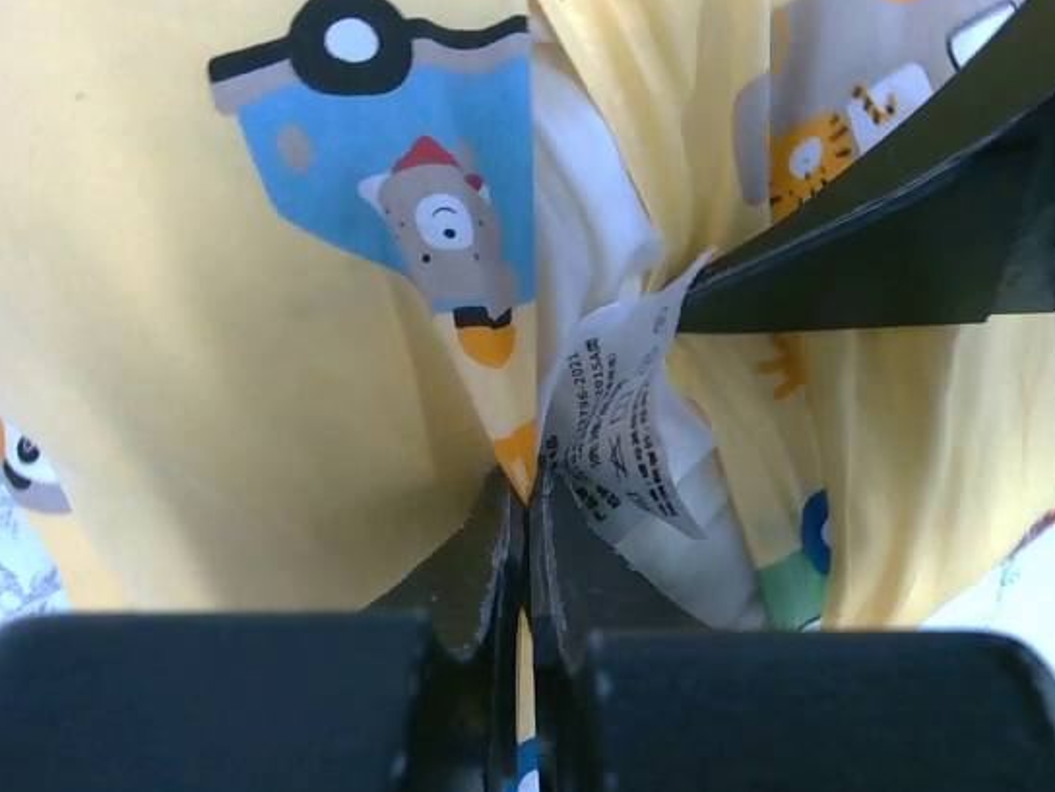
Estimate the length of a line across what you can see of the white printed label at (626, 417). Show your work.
Real size ≈ 4.3 cm
Edge pixels: (622, 303), (631, 528)
Apparent size = √((631 − 622)² + (528 − 303)²) = 225 px
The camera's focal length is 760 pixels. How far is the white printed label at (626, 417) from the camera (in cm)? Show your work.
Depth = focal length × real size / apparent size = 760 × 4.3 / 225 = 14.5 cm
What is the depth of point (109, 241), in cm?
11.0
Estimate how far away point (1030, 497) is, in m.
0.170
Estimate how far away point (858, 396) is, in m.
0.164
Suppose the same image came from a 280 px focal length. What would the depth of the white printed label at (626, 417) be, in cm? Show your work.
Depth = focal length × real size / apparent size = 280 × 4.3 / 225 = 5.4 cm
